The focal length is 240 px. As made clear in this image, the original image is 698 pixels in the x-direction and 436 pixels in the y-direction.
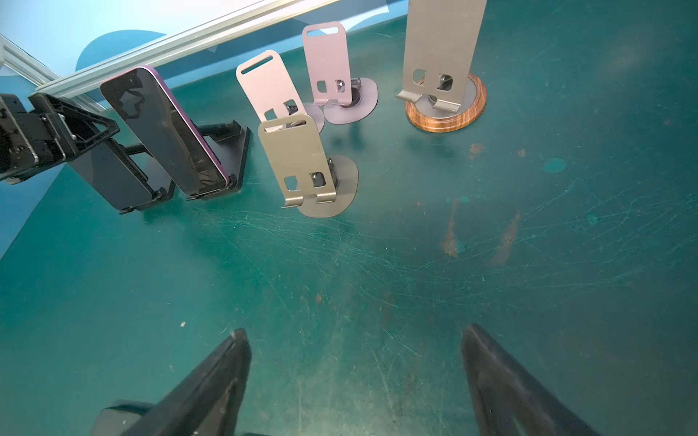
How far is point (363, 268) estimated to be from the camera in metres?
0.243

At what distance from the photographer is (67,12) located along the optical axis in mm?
458

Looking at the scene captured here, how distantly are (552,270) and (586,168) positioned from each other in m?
0.099

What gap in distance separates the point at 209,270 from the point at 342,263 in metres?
0.171

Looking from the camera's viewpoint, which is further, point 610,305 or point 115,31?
point 115,31

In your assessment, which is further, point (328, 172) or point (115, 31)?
point (115, 31)

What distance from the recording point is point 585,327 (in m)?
0.175

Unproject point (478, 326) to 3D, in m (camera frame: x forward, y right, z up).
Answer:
(0.195, 0.101, -0.093)

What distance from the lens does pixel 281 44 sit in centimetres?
47.6

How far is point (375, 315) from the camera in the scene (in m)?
0.220

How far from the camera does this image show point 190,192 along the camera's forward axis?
0.336m

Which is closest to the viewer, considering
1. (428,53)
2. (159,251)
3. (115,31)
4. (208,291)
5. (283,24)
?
(428,53)

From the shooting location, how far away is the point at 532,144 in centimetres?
24.7

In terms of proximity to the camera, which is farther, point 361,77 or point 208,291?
point 361,77

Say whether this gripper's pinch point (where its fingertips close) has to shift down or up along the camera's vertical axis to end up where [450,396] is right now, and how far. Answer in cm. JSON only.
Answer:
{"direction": "down", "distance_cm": 8.5}

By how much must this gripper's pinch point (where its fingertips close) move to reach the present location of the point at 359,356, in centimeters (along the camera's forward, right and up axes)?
(11.5, 0.8, -7.5)

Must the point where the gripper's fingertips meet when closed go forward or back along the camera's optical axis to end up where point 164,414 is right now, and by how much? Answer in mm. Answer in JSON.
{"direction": "back", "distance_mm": 36}

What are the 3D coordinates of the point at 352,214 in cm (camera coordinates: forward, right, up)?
(27.4, 0.2, -1.4)

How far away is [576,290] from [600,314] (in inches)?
0.72

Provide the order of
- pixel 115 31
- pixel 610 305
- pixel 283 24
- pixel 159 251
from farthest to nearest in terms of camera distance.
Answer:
1. pixel 115 31
2. pixel 283 24
3. pixel 159 251
4. pixel 610 305

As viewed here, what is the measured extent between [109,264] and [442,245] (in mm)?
458

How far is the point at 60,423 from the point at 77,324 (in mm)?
103

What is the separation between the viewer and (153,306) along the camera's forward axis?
11.73 inches

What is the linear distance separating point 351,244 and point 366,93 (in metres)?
0.211

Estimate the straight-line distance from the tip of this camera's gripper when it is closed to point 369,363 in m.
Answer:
0.136

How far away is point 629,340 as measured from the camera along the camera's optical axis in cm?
16.6

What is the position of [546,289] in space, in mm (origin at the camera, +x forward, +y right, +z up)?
(191, 153, -66)
